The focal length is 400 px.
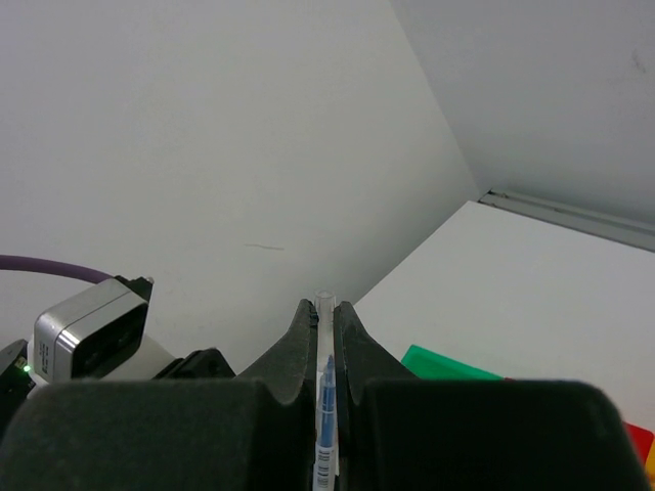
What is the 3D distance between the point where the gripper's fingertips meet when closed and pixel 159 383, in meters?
0.115

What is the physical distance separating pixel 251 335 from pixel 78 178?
15.39 inches

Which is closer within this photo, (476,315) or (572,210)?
(476,315)

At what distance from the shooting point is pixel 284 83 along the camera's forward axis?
65.4 centimetres

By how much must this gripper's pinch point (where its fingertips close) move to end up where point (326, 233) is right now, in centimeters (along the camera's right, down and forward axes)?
(-0.8, -5.1, 61.6)

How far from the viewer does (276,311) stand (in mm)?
773

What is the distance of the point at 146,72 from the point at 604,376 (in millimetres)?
691

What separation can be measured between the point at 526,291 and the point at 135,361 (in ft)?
1.628

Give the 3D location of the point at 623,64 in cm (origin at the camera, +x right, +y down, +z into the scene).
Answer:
(32.2, -20.3, 44.0)

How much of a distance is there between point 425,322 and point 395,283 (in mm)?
119

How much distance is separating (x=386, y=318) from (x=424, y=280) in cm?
9.0

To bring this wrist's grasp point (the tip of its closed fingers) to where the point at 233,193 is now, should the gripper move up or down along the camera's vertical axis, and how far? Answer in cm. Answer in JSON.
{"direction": "up", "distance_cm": 11.5}

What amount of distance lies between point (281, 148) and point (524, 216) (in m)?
0.426

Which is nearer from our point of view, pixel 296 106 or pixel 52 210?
pixel 52 210

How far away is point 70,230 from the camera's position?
59.9 cm

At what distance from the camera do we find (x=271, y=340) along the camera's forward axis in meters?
0.788

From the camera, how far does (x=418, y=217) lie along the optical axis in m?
0.834

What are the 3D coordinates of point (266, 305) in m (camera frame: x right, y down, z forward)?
(-0.124, 0.108, 0.762)

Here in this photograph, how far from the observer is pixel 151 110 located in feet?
1.945

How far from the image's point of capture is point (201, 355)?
0.731 ft

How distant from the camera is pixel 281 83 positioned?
2.140 ft

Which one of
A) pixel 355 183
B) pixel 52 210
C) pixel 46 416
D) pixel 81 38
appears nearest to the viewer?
pixel 46 416

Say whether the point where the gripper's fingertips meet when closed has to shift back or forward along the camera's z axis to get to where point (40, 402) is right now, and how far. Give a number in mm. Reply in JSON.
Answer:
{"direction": "back", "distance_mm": 115}

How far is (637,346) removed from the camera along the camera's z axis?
0.415 meters

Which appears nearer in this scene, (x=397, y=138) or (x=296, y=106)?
(x=296, y=106)

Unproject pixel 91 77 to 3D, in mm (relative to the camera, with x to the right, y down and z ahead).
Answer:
(-333, -237, 551)

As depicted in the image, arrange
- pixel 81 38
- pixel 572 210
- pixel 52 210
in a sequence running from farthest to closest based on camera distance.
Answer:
pixel 572 210
pixel 52 210
pixel 81 38
